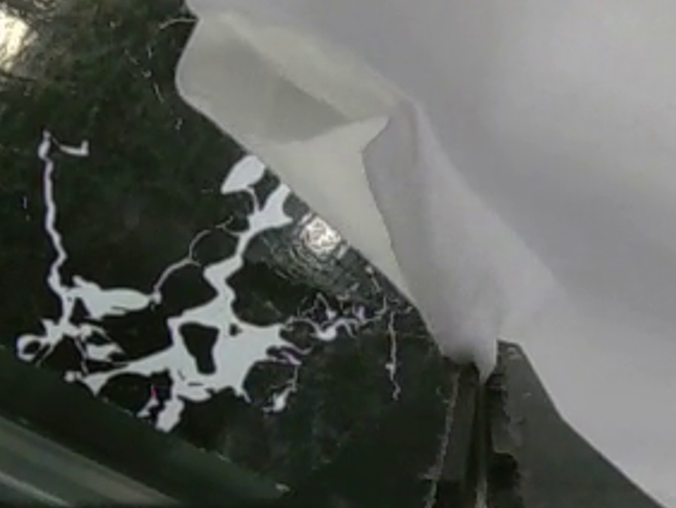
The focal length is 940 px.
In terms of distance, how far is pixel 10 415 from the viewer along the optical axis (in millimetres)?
283

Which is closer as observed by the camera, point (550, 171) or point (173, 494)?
point (550, 171)

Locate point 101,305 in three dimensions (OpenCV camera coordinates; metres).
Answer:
(-0.060, 0.013, 0.257)

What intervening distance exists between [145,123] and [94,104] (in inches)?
0.46

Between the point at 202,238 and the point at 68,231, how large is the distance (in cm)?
3.3

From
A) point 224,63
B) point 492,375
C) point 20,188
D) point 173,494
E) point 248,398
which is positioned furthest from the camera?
point 173,494

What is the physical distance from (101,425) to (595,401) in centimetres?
14.1

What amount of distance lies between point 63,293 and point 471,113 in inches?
4.56

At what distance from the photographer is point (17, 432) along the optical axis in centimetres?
28.6

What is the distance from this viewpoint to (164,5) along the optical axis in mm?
214

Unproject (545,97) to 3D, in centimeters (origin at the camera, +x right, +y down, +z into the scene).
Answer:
(4.8, -3.7, 21.3)

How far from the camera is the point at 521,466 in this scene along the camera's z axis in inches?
3.53

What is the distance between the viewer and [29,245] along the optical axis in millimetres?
249

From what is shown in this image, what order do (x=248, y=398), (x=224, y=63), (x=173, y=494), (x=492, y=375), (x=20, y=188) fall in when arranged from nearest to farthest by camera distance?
1. (x=492, y=375)
2. (x=224, y=63)
3. (x=20, y=188)
4. (x=248, y=398)
5. (x=173, y=494)

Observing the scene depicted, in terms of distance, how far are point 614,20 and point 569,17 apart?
0.010 metres

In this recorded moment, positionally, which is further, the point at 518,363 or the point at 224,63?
the point at 224,63

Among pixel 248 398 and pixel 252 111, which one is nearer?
pixel 252 111

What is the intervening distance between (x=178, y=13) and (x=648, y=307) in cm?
14.0

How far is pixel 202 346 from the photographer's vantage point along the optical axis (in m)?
0.262

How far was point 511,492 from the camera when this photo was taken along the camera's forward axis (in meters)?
0.084

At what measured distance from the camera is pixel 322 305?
252mm

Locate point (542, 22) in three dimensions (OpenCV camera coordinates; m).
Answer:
(0.046, -0.052, 0.205)

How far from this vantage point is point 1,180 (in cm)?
23.9
